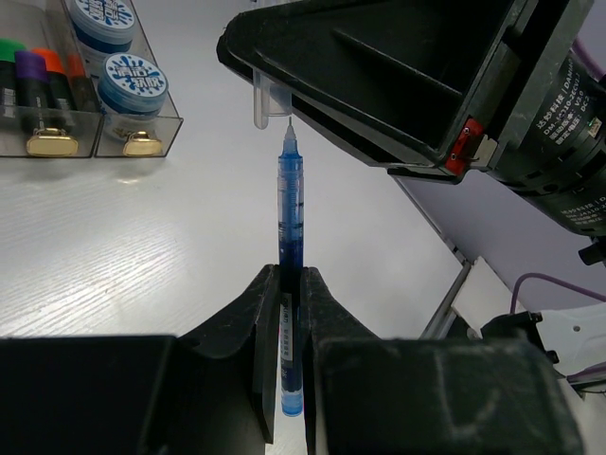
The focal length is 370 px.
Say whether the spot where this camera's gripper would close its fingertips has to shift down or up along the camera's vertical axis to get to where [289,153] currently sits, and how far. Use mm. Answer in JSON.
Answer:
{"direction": "up", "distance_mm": 45}

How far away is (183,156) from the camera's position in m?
0.453

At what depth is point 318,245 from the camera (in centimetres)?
50.8

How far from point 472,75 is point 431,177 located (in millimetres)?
41

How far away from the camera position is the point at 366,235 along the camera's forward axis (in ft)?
1.897

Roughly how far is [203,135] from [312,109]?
381 millimetres

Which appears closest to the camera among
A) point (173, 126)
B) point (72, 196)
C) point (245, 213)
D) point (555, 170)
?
point (555, 170)

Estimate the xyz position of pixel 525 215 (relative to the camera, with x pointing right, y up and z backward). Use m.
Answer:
(0.400, 0.031, -0.667)

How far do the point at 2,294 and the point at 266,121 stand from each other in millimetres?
284

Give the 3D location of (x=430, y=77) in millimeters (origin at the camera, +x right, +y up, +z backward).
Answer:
(42, 52, -124)

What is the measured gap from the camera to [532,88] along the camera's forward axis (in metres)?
0.125

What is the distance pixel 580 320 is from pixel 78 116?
1.784 ft

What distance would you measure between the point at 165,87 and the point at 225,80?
0.666 ft

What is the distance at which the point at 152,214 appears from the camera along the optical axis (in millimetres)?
392

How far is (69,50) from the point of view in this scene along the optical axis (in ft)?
1.256

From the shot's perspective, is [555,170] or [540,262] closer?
[555,170]

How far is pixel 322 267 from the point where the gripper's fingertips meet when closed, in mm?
344

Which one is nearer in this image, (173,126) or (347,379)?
(347,379)

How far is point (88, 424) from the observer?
3.0cm

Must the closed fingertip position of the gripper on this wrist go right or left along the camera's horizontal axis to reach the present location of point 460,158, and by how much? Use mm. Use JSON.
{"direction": "right", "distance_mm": 60}

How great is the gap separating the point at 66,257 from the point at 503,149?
0.346 m

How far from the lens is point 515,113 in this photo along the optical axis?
0.125 meters

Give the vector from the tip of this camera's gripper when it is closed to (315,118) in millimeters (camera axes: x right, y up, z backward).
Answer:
(10, 61, 4)

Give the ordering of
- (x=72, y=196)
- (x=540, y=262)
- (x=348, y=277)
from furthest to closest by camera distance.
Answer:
(x=540, y=262)
(x=348, y=277)
(x=72, y=196)

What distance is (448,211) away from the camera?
2.430 ft

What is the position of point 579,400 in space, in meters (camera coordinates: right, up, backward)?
(0.504, -0.308, -0.674)

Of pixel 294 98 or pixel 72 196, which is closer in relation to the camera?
pixel 294 98
